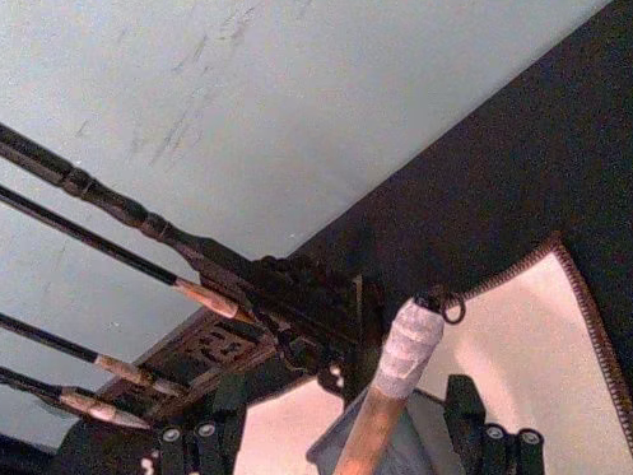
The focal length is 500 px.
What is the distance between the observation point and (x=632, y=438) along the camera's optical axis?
182mm

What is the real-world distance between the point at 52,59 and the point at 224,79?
127mm

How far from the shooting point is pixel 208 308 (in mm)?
298

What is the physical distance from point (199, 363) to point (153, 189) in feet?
0.59

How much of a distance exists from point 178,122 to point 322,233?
0.16 metres

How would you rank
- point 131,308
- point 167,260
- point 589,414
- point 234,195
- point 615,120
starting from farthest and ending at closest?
1. point 131,308
2. point 167,260
3. point 234,195
4. point 615,120
5. point 589,414

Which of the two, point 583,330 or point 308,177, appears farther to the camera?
point 308,177

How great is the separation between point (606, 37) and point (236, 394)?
29.5cm

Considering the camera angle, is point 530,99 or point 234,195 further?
point 234,195

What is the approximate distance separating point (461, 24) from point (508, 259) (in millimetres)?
163

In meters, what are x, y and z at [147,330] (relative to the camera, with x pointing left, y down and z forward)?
(0.217, 0.119, 0.645)

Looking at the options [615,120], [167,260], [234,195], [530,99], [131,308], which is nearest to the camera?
[615,120]

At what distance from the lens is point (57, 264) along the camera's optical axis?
555 mm

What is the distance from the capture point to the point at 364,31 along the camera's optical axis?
0.34 meters

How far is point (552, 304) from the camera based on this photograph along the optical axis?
9.26 inches

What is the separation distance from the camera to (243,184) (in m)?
0.45

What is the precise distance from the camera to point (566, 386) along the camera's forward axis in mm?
212

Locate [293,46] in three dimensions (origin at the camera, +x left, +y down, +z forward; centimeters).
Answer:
(1.6, -13.4, 34.9)

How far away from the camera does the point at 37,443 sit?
0.99 meters

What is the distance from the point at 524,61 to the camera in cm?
34.4

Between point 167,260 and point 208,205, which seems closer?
point 208,205

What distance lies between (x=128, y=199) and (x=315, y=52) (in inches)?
7.03

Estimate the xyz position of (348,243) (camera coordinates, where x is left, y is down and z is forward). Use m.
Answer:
(-0.027, 0.005, 0.427)
